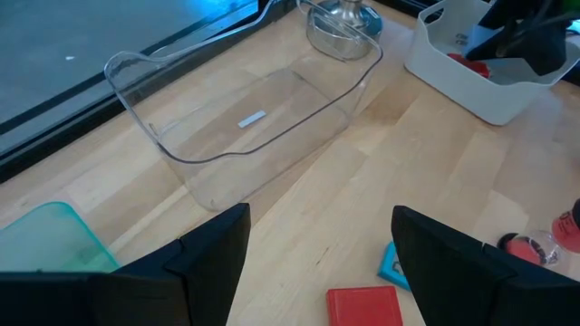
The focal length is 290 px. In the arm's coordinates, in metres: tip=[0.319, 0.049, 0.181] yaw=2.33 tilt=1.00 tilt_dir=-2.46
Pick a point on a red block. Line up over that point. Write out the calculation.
Red block: pixel (361, 306)
Going straight down, the gripper lands at: (281, 314)
Offset right in the image ≈ 0.069 m
Offset up in the image ≈ 0.004 m
Image right, in the arm's axes = (cos(yaw), sin(yaw)) = (cos(2.33), sin(2.33)) = (-0.688, 0.725)
Image up, in the arm's axes = (-sin(yaw), cos(yaw)) = (-0.725, -0.688)
Move = offset right * image right + offset up * image up = 0.069 * (-0.688, 0.725) + 0.004 * (-0.725, -0.688) = (-0.050, 0.047) m
Goal = tip + move = (0.319, 0.049) + (-0.050, 0.047) = (0.269, 0.096) m
Length of the move = sqrt((-0.050)^2 + 0.047^2) = 0.069 m
Lined up to begin with (within 0.02 m)? 0.069 >= 0.02, so no
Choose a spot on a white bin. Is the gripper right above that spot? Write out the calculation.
White bin: pixel (496, 98)
Going straight down, the gripper lands at: (281, 314)
Offset right in the image ≈ 0.277 m
Offset up in the image ≈ 0.254 m
Image right, in the arm's axes = (cos(yaw), sin(yaw)) = (cos(2.33), sin(2.33)) = (-0.688, 0.725)
Image up, in the arm's axes = (-sin(yaw), cos(yaw)) = (-0.725, -0.688)
Move = offset right * image right + offset up * image up = 0.277 * (-0.688, 0.725) + 0.254 * (-0.725, -0.688) = (-0.375, 0.026) m
Goal = tip + move = (0.319, 0.049) + (-0.375, 0.026) = (-0.056, 0.075) m
Length of the move = sqrt((-0.375)^2 + 0.026^2) = 0.376 m
Lined up (within 0.02 m)? 0.376 >= 0.02, so no
